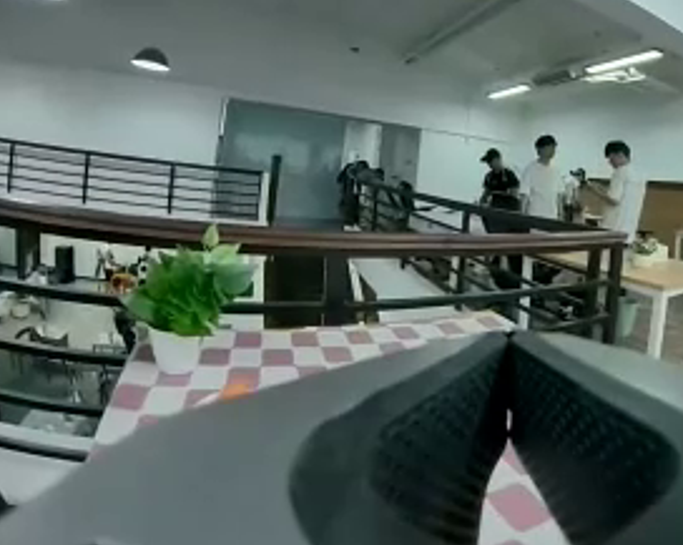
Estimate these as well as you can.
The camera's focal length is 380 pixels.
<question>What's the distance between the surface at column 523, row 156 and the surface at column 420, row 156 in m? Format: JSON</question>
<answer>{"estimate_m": 1.93}</answer>
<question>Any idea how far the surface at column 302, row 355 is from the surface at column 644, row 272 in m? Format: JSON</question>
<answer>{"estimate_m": 1.87}</answer>
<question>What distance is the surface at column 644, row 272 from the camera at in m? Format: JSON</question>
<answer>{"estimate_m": 1.70}</answer>
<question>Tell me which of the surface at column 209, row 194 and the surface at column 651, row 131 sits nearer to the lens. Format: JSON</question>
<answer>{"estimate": "surface at column 651, row 131"}</answer>
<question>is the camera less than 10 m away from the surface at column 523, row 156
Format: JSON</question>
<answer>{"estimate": true}</answer>
